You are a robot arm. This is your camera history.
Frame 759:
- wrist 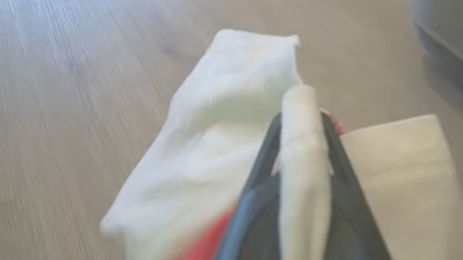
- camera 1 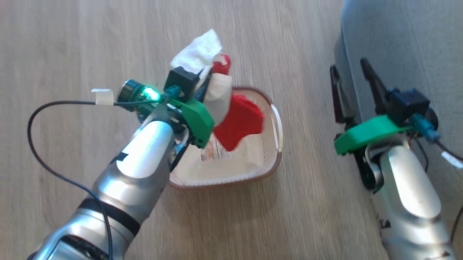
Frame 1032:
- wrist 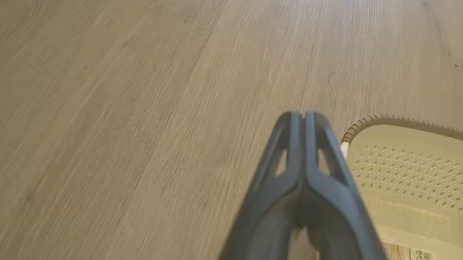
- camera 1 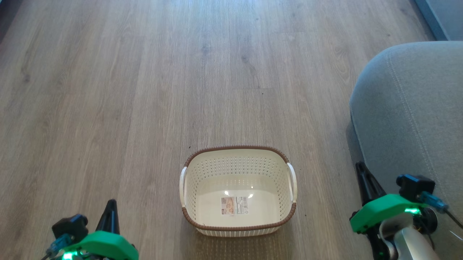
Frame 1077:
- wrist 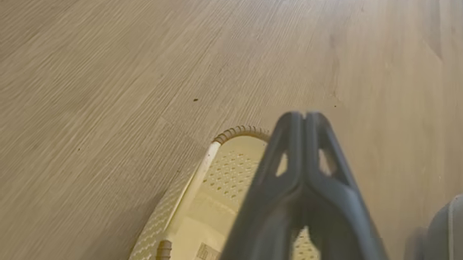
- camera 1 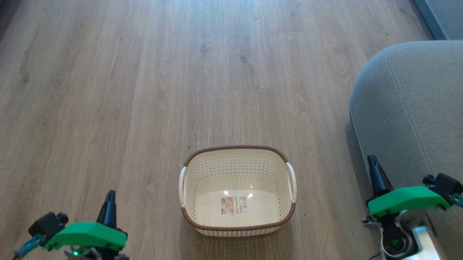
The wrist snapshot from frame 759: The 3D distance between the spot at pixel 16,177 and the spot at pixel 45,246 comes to 13.8 cm.
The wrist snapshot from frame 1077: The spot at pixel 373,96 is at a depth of 97.8 cm.
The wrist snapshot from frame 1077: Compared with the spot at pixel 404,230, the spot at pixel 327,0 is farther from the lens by 17.6 cm.
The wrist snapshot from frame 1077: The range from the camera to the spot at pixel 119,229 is 53.3 cm.
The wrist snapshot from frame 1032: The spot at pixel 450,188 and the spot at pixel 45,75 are 61.4 cm apart.
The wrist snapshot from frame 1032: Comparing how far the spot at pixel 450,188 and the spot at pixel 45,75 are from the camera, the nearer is the spot at pixel 450,188.
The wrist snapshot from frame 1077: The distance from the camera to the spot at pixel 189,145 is 63.0 cm.
